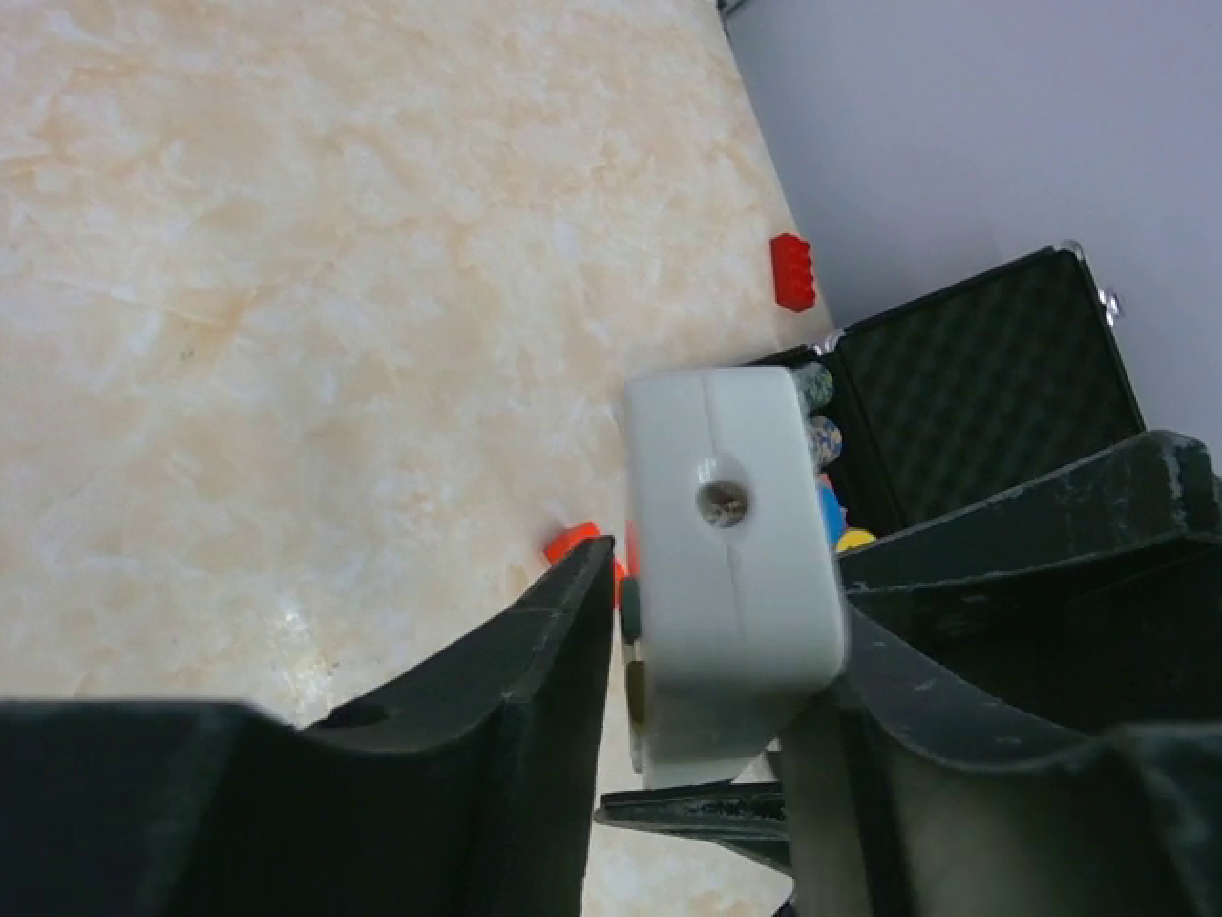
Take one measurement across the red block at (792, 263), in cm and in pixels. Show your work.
True size ≈ 6.9 cm
Opposite edges: (790, 233), (796, 309)
Size in the image = sqrt((796 - 790)^2 + (309 - 233)^2) = 76 px
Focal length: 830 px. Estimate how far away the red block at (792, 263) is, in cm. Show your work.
Distance = focal length * true size / size in the image = 830 * 6.9 / 76 = 75.4 cm
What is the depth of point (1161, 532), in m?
0.14
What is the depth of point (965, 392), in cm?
68.0
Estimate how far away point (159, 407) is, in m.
0.37
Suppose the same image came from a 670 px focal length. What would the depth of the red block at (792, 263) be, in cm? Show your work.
Distance = focal length * true size / size in the image = 670 * 6.9 / 76 = 60.8 cm
